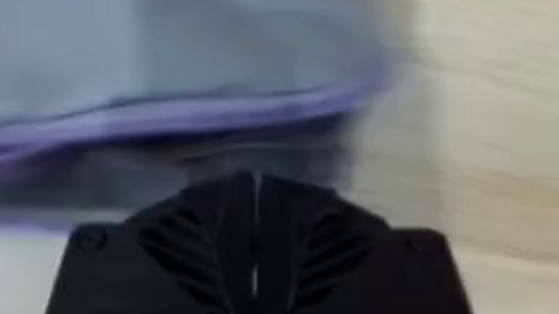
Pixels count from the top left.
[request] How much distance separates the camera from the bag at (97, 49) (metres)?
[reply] 0.216m.
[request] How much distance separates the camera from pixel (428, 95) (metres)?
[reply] 0.318m.
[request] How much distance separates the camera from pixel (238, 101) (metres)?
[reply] 0.212m.
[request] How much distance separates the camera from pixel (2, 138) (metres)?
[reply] 0.210m.
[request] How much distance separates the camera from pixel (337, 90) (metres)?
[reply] 0.216m.
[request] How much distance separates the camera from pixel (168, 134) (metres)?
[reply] 0.220m.
